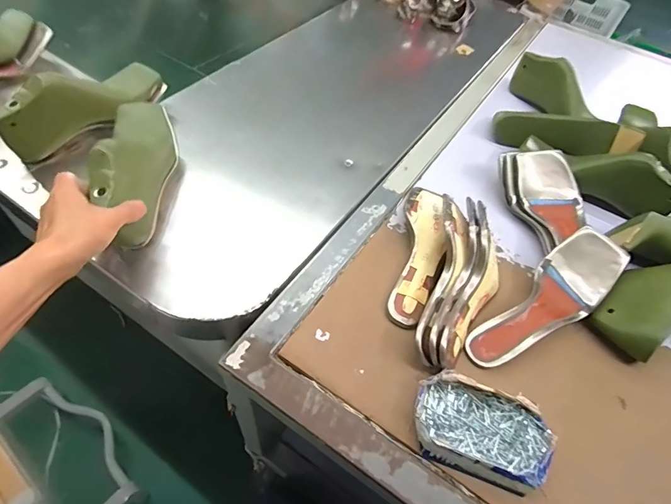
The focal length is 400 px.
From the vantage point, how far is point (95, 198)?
1.470 ft

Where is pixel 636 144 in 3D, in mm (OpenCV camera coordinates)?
(496, -177, 661)

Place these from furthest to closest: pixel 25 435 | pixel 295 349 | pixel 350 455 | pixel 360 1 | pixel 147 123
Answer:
pixel 360 1 → pixel 25 435 → pixel 147 123 → pixel 295 349 → pixel 350 455

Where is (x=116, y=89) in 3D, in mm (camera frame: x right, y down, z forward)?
(-333, -246, 610)

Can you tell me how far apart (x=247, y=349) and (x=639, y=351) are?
0.438 m

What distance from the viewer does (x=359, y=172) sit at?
24.75 inches

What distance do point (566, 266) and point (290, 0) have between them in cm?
116.0

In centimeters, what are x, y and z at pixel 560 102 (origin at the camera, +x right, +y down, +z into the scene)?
(40.9, -27.2, 73.0)

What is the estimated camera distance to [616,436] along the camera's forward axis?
0.439 metres

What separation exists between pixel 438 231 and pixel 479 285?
0.094 metres

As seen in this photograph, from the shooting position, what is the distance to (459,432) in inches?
15.39

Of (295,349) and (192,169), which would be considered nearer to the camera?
(295,349)

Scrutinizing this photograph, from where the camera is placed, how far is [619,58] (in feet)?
3.368

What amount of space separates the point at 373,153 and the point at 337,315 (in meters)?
0.310

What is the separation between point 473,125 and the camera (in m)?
0.741

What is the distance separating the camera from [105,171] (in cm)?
45.1

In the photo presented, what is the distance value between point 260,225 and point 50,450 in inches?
34.65

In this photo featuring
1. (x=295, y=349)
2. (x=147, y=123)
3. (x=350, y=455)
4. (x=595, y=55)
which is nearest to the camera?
(x=350, y=455)

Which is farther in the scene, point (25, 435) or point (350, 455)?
point (25, 435)

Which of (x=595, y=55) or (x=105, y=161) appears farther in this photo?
(x=595, y=55)

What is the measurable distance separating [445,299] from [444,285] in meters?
0.018

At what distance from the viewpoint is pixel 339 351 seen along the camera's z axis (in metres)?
0.439

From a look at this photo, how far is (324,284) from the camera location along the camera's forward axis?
19.46 inches
